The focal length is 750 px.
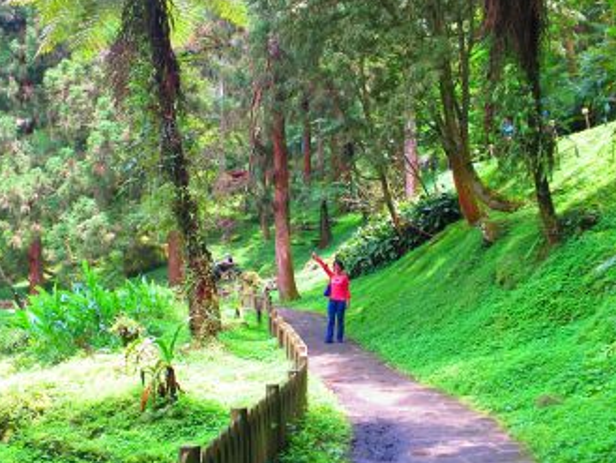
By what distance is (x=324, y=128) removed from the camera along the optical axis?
70.9 ft

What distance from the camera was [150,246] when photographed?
118 feet

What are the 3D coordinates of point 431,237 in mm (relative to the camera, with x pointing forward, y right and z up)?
(19743, 3242, -156)

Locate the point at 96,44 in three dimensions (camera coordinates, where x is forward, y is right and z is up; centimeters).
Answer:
(1246, -348, 307)

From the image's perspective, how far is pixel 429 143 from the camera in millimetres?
17327

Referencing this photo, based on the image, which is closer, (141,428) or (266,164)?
(141,428)

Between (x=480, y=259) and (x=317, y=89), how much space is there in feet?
22.1

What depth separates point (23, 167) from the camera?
2822 centimetres

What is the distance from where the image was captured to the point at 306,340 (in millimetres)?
14915

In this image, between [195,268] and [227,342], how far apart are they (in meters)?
1.46

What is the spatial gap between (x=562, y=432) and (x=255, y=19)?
1417 cm

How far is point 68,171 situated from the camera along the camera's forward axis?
91.9 feet

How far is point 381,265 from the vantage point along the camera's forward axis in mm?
21372

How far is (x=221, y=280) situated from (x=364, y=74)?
39.2 feet

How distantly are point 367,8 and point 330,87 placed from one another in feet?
14.8

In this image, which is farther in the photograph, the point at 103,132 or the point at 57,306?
the point at 103,132

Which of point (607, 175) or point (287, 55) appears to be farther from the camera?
point (287, 55)

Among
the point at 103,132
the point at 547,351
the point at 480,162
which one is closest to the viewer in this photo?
the point at 547,351

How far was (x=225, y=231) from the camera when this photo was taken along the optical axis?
4134cm

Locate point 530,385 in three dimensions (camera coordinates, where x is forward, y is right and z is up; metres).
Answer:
(8.23, 2.46, -1.69)

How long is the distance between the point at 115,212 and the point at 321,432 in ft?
73.1

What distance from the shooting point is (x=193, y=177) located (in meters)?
11.5

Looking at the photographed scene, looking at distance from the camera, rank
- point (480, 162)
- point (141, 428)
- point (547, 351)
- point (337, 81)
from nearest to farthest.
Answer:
point (141, 428) < point (547, 351) < point (337, 81) < point (480, 162)
